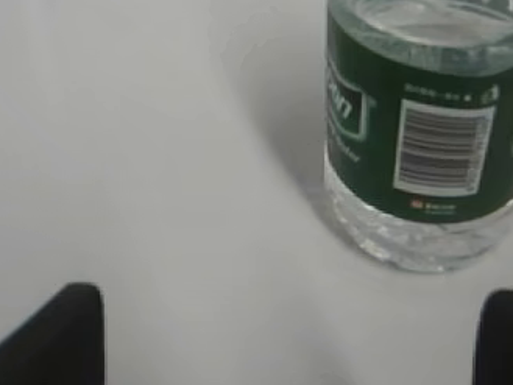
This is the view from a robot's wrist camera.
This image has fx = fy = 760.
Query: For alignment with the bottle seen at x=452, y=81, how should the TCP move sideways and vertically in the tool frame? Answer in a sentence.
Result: The gripper is lined up with the bottle seen at x=452, y=81 once it moves 1.3 in right and 0.8 in up.
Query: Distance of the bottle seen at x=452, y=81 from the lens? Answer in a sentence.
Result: Along the camera's viewing axis, the bottle seen at x=452, y=81 is 6.5 in out.
